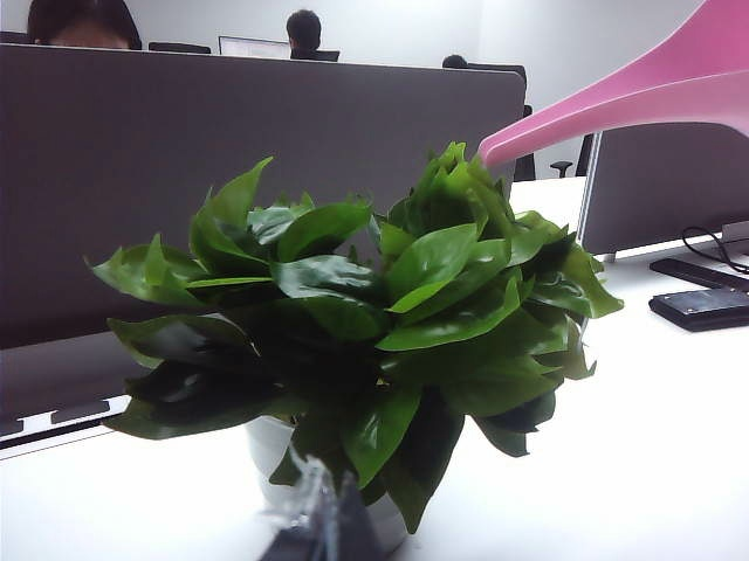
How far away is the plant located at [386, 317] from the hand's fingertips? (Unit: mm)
Approx. 155 mm.
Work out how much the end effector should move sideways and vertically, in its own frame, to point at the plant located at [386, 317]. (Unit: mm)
Right: 9 mm, down: 56 mm.
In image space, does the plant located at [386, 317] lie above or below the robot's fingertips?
Above.
